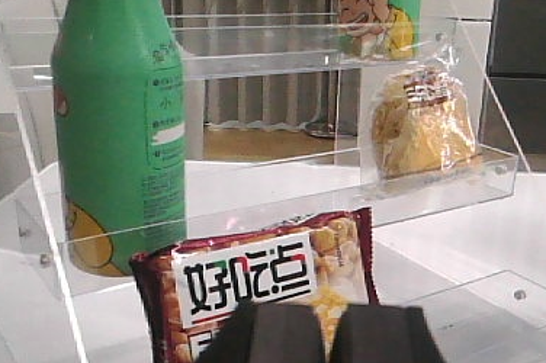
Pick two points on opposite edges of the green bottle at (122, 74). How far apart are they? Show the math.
True size ~ 6.4 cm
Edge pixels: (53, 77), (183, 72)
Size in the image = sqrt((183 - 53)**2 + (77 - 72)**2) = 130 px
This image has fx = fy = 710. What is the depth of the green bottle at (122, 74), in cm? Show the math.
Distance from the camera = focal length * true size / size in the image = 710 * 6.4 / 130 = 35.0 cm
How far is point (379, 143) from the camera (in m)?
0.524
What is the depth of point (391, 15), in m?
0.533
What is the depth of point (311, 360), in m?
0.099
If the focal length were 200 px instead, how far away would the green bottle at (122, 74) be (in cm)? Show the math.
Distance from the camera = focal length * true size / size in the image = 200 * 6.4 / 130 = 9.8 cm
